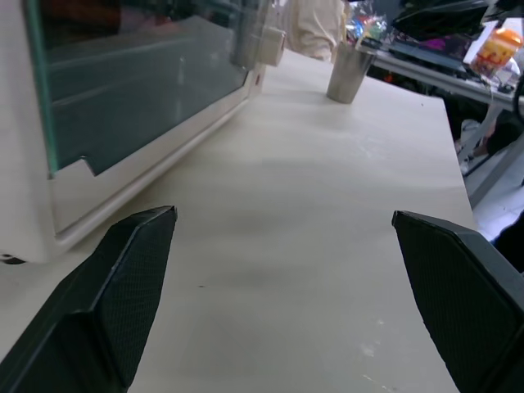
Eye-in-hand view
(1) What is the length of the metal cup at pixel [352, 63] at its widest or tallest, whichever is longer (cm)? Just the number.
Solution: 7.9
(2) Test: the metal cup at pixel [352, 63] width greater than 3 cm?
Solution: Yes
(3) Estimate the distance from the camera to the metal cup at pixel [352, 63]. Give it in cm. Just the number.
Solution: 47.2
